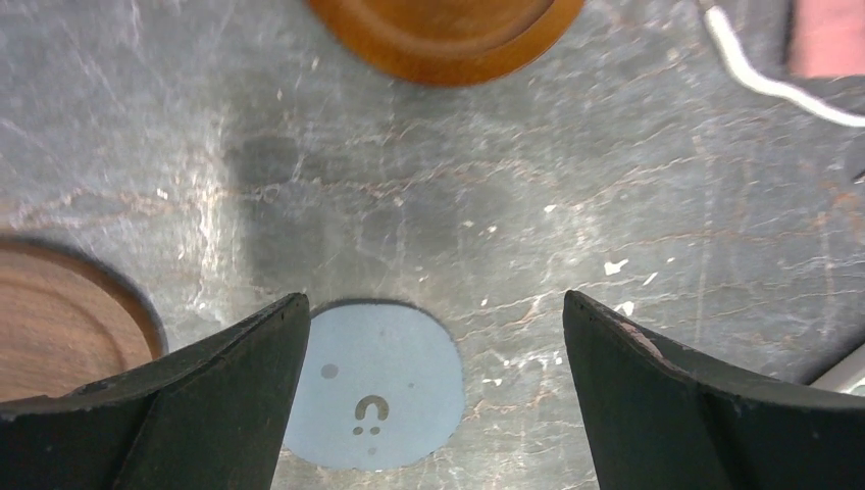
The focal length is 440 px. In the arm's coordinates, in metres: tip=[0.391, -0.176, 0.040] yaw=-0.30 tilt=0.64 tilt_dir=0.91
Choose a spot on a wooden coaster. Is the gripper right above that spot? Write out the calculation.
Wooden coaster: pixel (80, 327)
Where the gripper would land: (415, 271)
Gap right in the image ≈ -0.116 m
Gap up in the image ≈ -0.007 m
Image right, in the arm's axes = (cos(yaw), sin(yaw)) = (cos(-0.30), sin(-0.30)) = (0.955, -0.296)
Image up, in the arm's axes = (-sin(yaw), cos(yaw)) = (0.296, 0.955)
Move = gap right * image right + gap up * image up = -0.116 * (0.955, -0.296) + (-0.007) * (0.296, 0.955) = (-0.113, 0.028) m
Goal = tip + move = (0.391, -0.176) + (-0.113, 0.028) = (0.278, -0.148) m
Distance to move = sqrt((-0.113)^2 + 0.028^2) = 0.116 m
Lined up (within 0.02 m)? 0.116 >= 0.02, so no
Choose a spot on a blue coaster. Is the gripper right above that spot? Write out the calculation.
Blue coaster: pixel (379, 398)
Where the gripper would land: (415, 271)
Gap right in the image ≈ -0.017 m
Gap up in the image ≈ -0.058 m
Image right, in the arm's axes = (cos(yaw), sin(yaw)) = (cos(-0.30), sin(-0.30)) = (0.955, -0.296)
Image up, in the arm's axes = (-sin(yaw), cos(yaw)) = (0.296, 0.955)
Move = gap right * image right + gap up * image up = -0.017 * (0.955, -0.296) + (-0.058) * (0.296, 0.955) = (-0.033, -0.050) m
Goal = tip + move = (0.391, -0.176) + (-0.033, -0.050) = (0.358, -0.226) m
Distance to move = sqrt((-0.033)^2 + (-0.050)^2) = 0.060 m
Lined up (within 0.02 m)? 0.060 >= 0.02, so no
